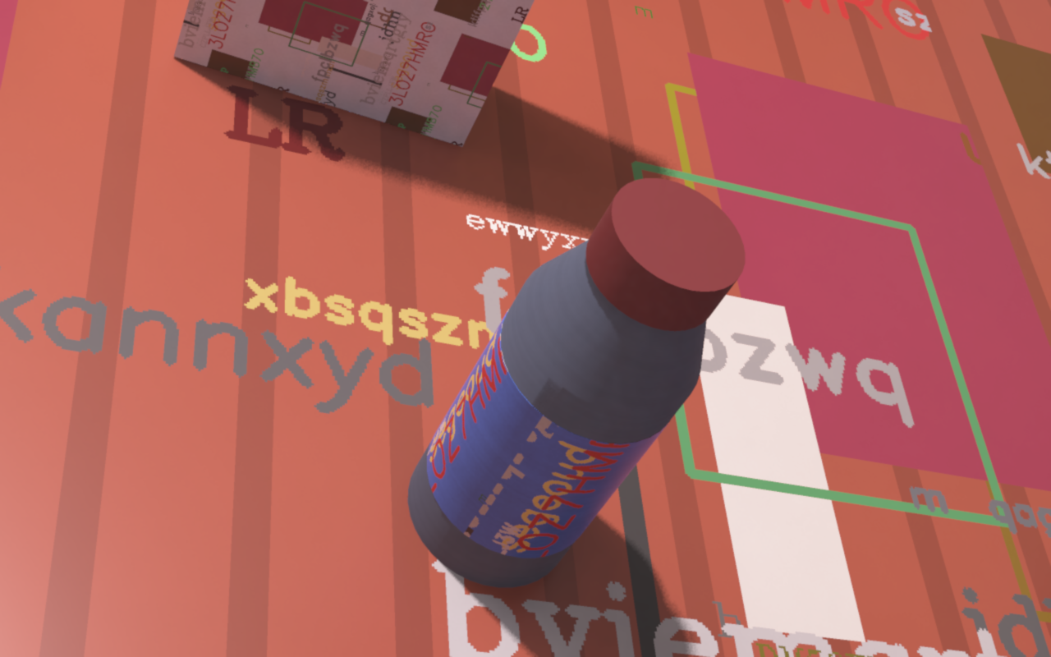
Check if the bottle at <575, 385> is closer to camera than the point at <631, 175>. Answer yes or no. Yes
whether the point at <281, 7> is farther from the viewer than the point at <582, 470>
Answer yes or no. Yes
What's the camera depth reading for the point at <687, 337>? I need it in centimeters. Number only. 31.1
Please determine how far apart the point at <631, 175> and the bottle at <575, 385> are. I need it in centimeters. Number only. 18.5
